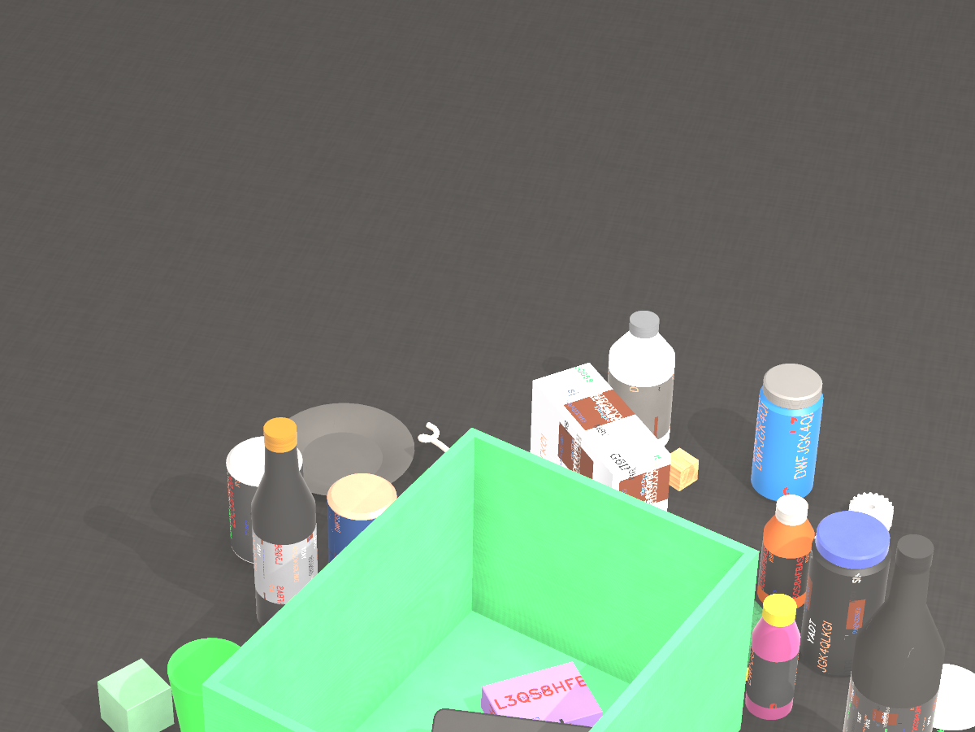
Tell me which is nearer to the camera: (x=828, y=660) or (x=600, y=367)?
(x=828, y=660)

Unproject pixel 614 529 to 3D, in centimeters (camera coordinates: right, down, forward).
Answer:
(11.4, 14.7, 240.0)

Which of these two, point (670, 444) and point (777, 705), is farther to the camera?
point (670, 444)

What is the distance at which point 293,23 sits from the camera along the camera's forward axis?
343.3 centimetres

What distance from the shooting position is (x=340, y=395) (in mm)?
2836

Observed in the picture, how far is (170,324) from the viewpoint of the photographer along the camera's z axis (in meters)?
2.929

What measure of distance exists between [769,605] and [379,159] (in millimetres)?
984

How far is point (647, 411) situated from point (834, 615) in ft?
1.180

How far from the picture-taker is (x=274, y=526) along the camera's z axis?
2.465 m

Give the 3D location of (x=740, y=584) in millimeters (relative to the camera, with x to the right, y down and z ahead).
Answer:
(219, 189, 2314)

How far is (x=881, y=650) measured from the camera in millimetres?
2254

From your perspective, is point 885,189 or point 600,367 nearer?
point 600,367

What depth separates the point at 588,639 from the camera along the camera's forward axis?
8.202 feet

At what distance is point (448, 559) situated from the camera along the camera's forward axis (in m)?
2.487

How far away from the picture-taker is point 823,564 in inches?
96.14

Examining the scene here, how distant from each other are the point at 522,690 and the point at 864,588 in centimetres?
32.7

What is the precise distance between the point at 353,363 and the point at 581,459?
47.3 cm

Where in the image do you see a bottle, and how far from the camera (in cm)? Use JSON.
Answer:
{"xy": [899, 652], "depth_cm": 224.8}
